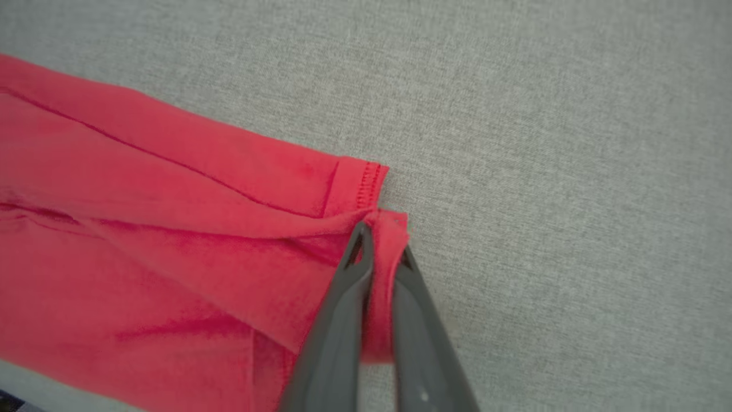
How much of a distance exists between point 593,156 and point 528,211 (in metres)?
0.044

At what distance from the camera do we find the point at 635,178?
0.439 feet

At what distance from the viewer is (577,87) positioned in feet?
0.457

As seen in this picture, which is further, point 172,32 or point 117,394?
point 172,32

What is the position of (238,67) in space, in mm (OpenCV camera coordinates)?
(-63, -68, 138)

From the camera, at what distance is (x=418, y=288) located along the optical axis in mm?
72

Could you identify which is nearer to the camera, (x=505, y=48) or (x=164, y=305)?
(x=164, y=305)

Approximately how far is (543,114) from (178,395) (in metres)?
0.209

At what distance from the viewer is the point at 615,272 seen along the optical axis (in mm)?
128

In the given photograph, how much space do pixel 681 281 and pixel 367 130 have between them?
0.167 metres

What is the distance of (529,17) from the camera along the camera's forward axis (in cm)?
14.4

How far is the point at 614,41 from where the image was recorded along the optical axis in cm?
14.4

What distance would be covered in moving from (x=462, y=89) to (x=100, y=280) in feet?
0.625

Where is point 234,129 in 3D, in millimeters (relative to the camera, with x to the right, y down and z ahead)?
(-61, -35, 129)

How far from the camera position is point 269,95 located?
5.36 inches

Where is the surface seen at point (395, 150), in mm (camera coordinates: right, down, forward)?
(14, -26, 134)

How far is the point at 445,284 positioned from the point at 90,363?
16.1 cm

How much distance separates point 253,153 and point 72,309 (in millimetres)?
108

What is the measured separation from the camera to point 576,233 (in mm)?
130

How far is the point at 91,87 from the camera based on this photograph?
0.415 feet
